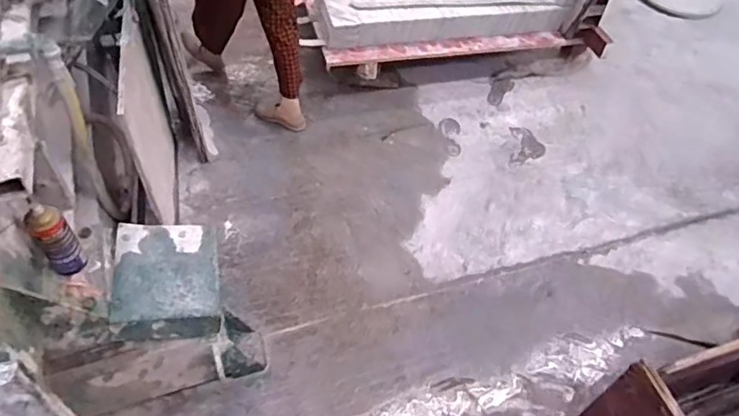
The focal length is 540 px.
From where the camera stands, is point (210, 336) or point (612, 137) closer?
point (210, 336)

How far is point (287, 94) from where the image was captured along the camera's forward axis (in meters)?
1.893

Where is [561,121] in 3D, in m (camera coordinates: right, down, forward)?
(0.741, -0.332, 2.103)

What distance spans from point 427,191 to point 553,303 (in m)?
0.535

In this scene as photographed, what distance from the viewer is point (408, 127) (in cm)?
201.8

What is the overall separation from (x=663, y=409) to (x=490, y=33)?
144.4 cm

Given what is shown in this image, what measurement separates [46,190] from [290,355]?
704 millimetres

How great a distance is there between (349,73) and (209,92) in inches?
21.93

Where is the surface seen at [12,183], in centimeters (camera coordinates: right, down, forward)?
(-59.5, -4.1, 90.7)

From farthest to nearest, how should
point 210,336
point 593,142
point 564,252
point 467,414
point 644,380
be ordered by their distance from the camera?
point 593,142, point 564,252, point 467,414, point 210,336, point 644,380

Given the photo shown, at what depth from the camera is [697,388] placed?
1386mm

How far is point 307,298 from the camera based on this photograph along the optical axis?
1549mm

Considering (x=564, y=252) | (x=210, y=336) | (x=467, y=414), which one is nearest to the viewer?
(x=210, y=336)

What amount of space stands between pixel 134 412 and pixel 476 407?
2.714 ft

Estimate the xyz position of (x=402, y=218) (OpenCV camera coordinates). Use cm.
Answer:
(10.8, 3.4, 175.2)

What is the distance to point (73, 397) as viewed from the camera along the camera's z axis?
113.0 centimetres

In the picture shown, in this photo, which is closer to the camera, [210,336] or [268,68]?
[210,336]

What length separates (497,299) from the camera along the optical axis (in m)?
1.593

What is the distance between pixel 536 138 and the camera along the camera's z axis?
2041mm

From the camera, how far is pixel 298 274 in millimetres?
1591

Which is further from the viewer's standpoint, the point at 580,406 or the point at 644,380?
the point at 580,406

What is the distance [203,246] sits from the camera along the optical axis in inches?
48.79

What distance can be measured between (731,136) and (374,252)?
1398 millimetres
